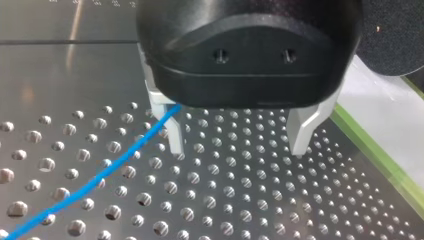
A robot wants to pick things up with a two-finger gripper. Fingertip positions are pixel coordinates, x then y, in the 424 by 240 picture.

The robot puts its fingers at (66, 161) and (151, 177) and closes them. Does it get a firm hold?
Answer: No

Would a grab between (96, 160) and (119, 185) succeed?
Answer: Yes

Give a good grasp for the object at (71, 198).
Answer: [[88, 159], [123, 188]]

